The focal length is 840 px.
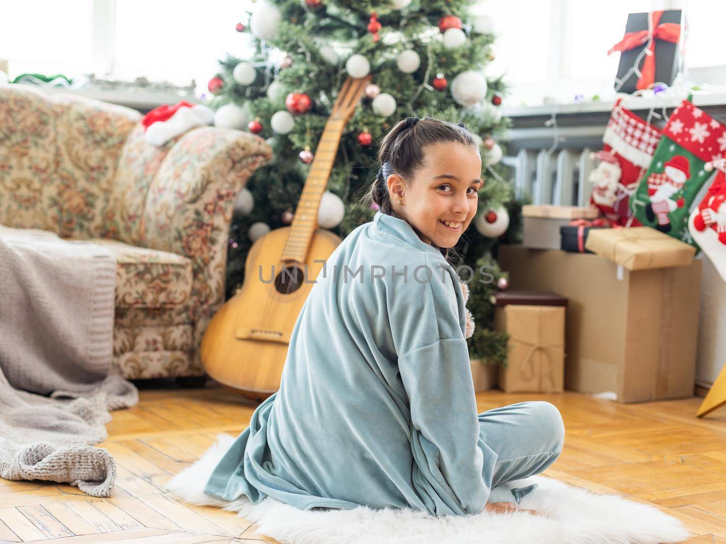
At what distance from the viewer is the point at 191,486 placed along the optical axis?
150cm

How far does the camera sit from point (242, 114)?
275 cm

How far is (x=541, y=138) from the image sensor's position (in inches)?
124

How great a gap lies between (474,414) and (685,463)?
817mm

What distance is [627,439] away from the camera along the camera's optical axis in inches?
79.7

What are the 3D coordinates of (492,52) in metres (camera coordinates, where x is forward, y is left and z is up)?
(2.71, -0.42, 0.71)

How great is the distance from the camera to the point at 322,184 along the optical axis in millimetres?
2449

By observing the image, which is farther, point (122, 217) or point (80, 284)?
point (122, 217)

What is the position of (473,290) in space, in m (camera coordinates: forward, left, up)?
(2.59, -0.34, -0.06)

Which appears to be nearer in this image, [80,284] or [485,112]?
[80,284]

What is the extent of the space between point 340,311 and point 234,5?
2.67 meters

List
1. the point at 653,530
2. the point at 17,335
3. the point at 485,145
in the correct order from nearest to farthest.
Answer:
the point at 653,530 < the point at 17,335 < the point at 485,145

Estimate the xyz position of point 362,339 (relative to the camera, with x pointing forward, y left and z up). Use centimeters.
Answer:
(129, 0, -10)

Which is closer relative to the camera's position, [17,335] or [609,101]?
[17,335]

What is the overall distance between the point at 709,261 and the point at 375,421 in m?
1.77

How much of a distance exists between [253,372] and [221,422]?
194mm

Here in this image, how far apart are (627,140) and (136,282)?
5.13 feet

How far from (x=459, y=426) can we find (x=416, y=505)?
16cm

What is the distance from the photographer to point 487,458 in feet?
4.29

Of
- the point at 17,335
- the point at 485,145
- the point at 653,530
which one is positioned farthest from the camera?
the point at 485,145

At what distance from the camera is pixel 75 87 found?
3.18 metres

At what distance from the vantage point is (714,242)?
2282mm

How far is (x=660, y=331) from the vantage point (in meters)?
2.46
